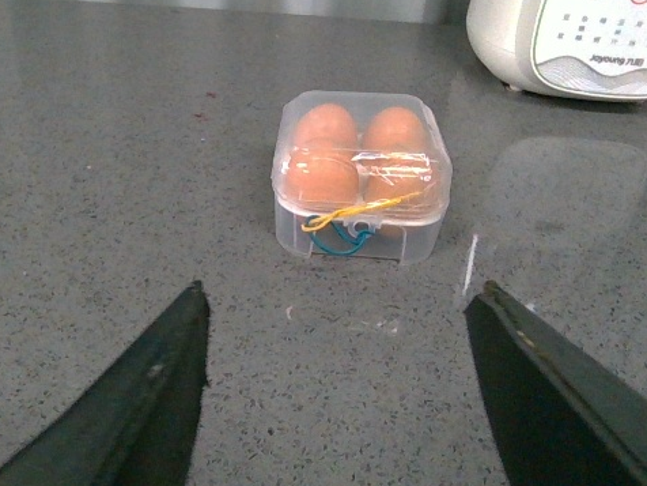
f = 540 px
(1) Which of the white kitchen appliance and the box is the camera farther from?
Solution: white kitchen appliance
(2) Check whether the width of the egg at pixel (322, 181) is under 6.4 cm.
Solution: yes
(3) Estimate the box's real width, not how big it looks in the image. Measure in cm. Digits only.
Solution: 9.8
